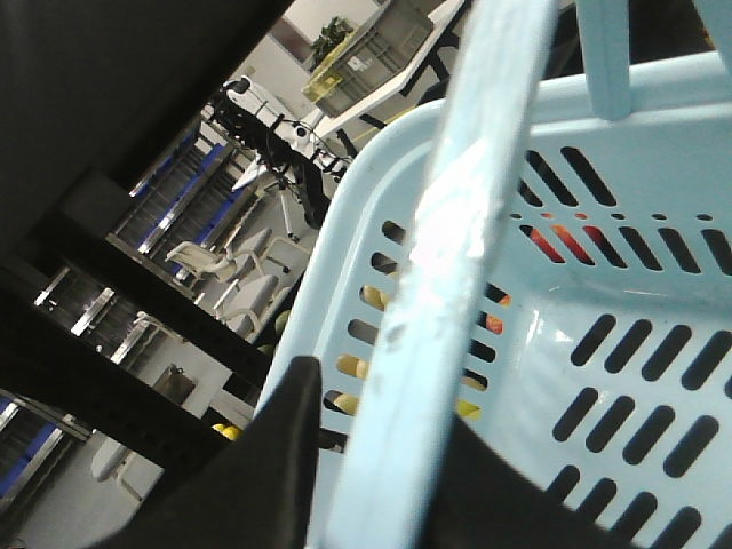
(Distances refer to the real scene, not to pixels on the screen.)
How long would a straight line from pixel (619,188) to pixel (638,507) be? Answer in a sentence.
Taking depth into account, pixel (619,188) and pixel (638,507) are 143 mm apart.

How long would a straight line from pixel (307,394) to pixel (357,287) be? Answer in a sentence.
Taking depth into account, pixel (307,394) and pixel (357,287) are 156 mm apart.

How long would a straight line from pixel (359,456) to pixel (519,480) be? Answer in a sentence.
Taking depth into account, pixel (359,456) and pixel (519,480) are 21 mm apart.

If I'm looking through this camera, how far away is pixel (357,287)? Answer in a sentence.
The distance between the lens and pixel (357,287) is 253 mm.

Which one's nearer, pixel (359,456) or pixel (341,271)? Answer in a sentence.
Comparing pixel (359,456) with pixel (341,271), the nearer to the camera is pixel (359,456).

camera to pixel (638,507) distance pls
Answer in a sentence.
The camera is separated from pixel (638,507) by 255 mm.

closer to camera: pixel (307,394) or pixel (619,188)? Answer in a sentence.
Comparing pixel (307,394) with pixel (619,188), the nearer to the camera is pixel (307,394).

Tell me how far into the scene pixel (519,480) sits, measured from the camera. Answer in a sentence.
Relative to the camera, pixel (519,480) sits at a depth of 75 mm.

